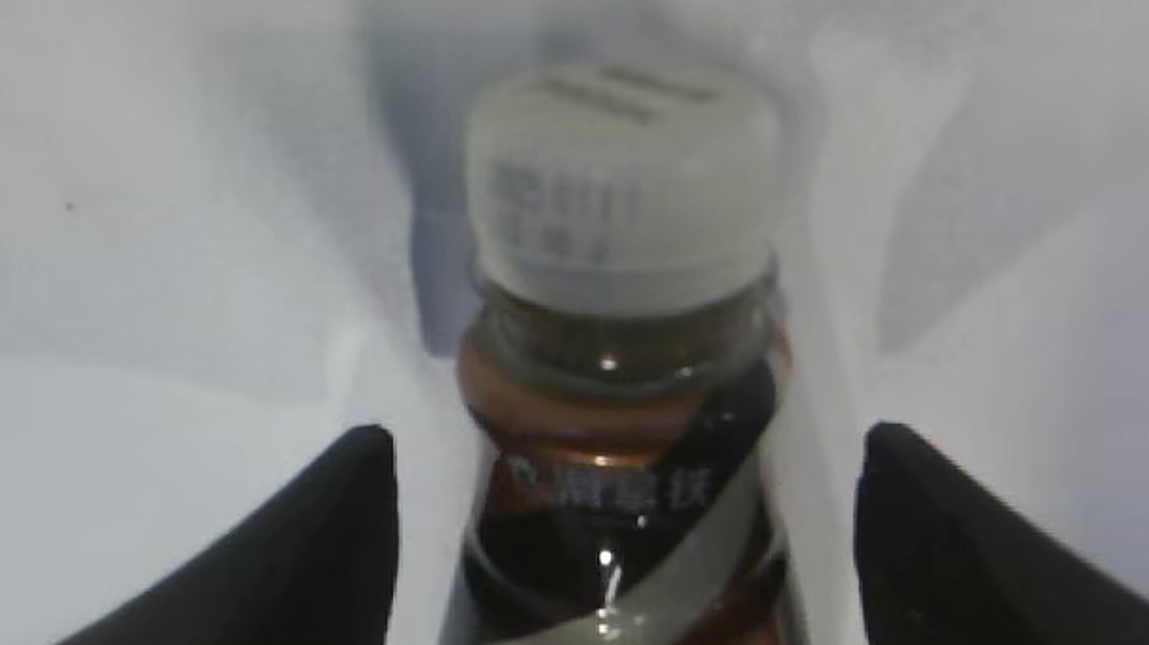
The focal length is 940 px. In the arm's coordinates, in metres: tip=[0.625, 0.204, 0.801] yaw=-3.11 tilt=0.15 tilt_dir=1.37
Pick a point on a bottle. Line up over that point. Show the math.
Bottle: pixel (623, 563)
Spot straight below the gripper: (628, 493)
Error right in the image: about -0.001 m
Error up in the image: about 0.011 m (measured in the arm's xy plane; from this camera angle, the point appears below the landing spot)
Image right, in the arm's axes = (cos(yaw), sin(yaw)) = (cos(-3.11), sin(-3.11)) = (-1.000, -0.032)
Image up, in the arm's axes = (-sin(yaw), cos(yaw)) = (0.032, -1.000)
Move = error right * image right + error up * image up = -0.001 * (-1.000, -0.032) + 0.011 * (0.032, -1.000) = (0.001, -0.011) m
Goal = tip + move = (0.625, 0.204) + (0.001, -0.011) = (0.626, 0.193) m
Length of the move = sqrt(0.001^2 + (-0.011)^2) = 0.011 m
Lined up to begin with (within 0.02 m)? 0.011 < 0.02, so yes
